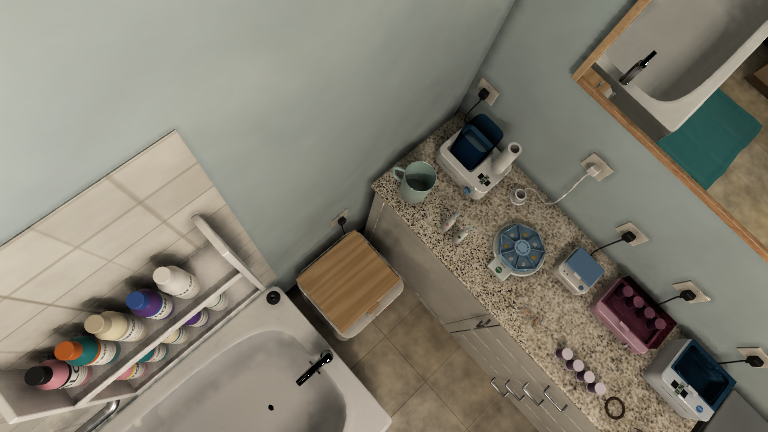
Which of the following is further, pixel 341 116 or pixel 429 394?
pixel 429 394

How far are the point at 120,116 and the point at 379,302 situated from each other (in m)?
1.45

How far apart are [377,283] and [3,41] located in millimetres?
1584

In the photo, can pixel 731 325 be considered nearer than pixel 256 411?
Yes

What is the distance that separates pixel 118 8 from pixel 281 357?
1920mm

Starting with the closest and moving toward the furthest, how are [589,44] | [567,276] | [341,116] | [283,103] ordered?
1. [283,103]
2. [341,116]
3. [589,44]
4. [567,276]

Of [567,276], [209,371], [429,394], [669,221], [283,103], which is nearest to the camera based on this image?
[283,103]

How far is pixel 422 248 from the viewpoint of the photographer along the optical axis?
178.3cm

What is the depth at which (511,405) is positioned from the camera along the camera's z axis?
2.36 meters

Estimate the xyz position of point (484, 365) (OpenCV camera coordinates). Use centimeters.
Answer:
(48.9, 72.8, 223.0)

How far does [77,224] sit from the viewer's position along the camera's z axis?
0.63 metres

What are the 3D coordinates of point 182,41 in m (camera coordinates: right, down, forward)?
(-0.226, -0.196, 0.513)

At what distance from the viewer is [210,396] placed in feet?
6.84

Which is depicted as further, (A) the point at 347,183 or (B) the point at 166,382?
(B) the point at 166,382

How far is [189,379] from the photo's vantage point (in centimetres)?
174.3

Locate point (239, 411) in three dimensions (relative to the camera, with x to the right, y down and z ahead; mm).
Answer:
(-660, 892, 2090)

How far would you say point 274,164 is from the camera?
0.96 m

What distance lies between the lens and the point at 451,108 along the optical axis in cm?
176.8

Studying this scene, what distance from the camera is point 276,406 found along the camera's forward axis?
2.11 m

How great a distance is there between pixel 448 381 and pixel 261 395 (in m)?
0.93

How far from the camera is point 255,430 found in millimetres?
2076

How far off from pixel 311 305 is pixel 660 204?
4.687 ft

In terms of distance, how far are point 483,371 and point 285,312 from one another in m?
1.15
